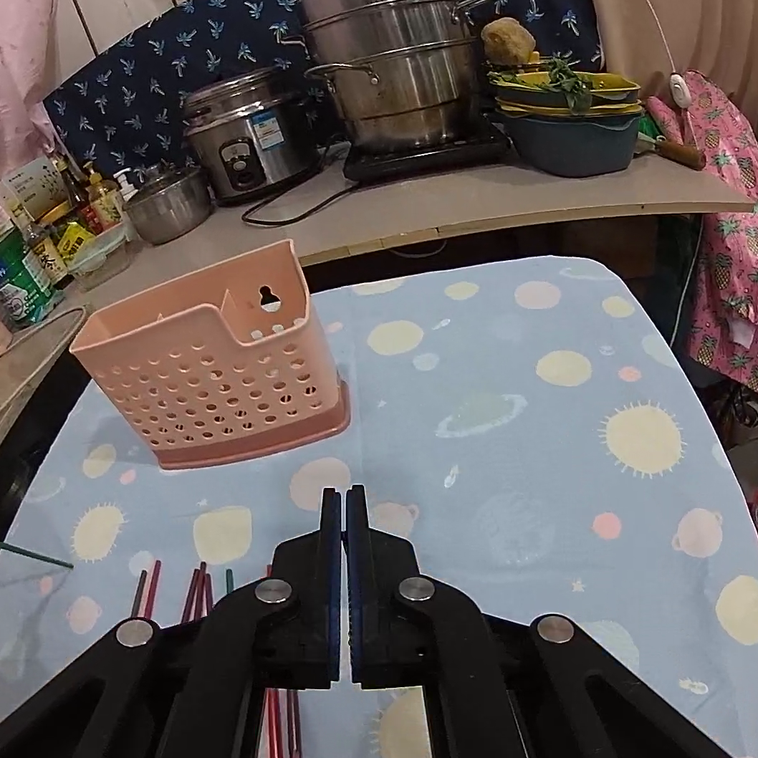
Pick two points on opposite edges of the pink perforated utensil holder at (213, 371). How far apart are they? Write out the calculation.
Actual size: about 16.0 cm
Edge pixels: (175, 278), (243, 460)
Size in pixels = sqrt((243 - 175)^2 + (460 - 278)^2) = 194 px
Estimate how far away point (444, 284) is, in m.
0.47
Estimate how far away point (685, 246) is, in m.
0.57
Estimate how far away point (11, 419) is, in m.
0.48
